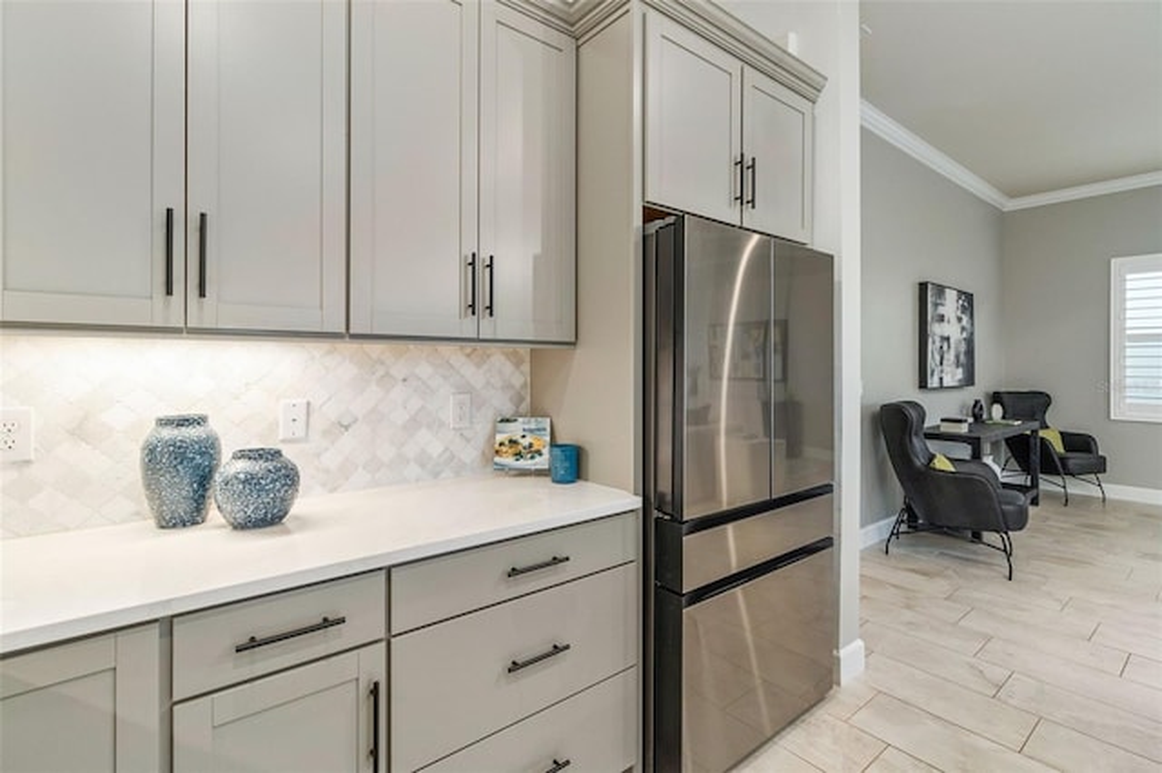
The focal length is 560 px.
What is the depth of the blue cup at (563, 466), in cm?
189.2
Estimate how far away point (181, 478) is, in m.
1.375
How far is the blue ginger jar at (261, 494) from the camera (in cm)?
135.6
